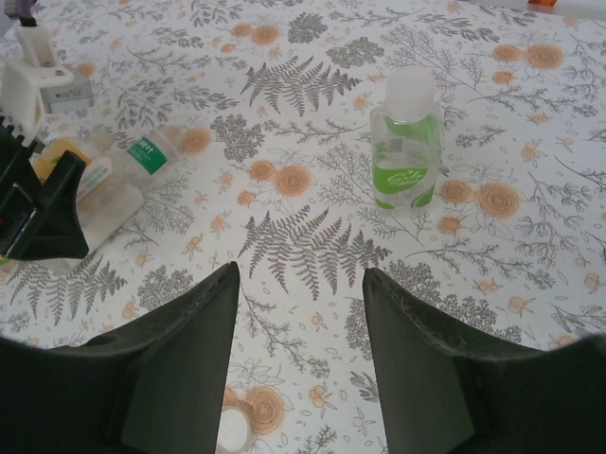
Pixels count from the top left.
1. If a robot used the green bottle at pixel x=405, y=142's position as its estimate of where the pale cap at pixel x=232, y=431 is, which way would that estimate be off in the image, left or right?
right
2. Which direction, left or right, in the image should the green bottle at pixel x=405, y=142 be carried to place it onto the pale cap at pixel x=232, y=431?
left
